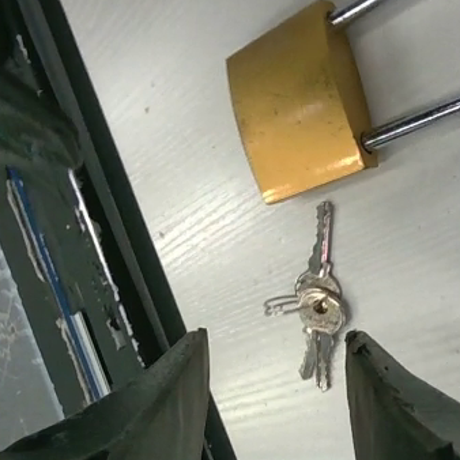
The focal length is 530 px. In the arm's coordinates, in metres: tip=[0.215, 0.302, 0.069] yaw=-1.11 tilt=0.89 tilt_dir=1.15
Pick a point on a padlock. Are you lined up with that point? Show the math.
Padlock: at (306, 132)
Going straight down, the gripper lands at: (376, 296)
Offset right in the picture ≈ -0.018 m
Offset up in the picture ≈ 0.057 m
Picture right, in the arm's axes = (cos(yaw), sin(yaw)) = (cos(-1.11), sin(-1.11)) = (0.445, -0.896)
Picture up, in the arm's axes = (-sin(yaw), cos(yaw)) = (0.896, 0.445)
Move = offset right * picture right + offset up * picture up = -0.018 * (0.445, -0.896) + 0.057 * (0.896, 0.445) = (0.043, 0.041) m
Target = tip + move = (0.215, 0.302) + (0.043, 0.041) = (0.258, 0.343) m
Distance to move = sqrt(0.043^2 + 0.041^2) = 0.059 m
Lined up (within 0.02 m)? 0.059 >= 0.02, so no
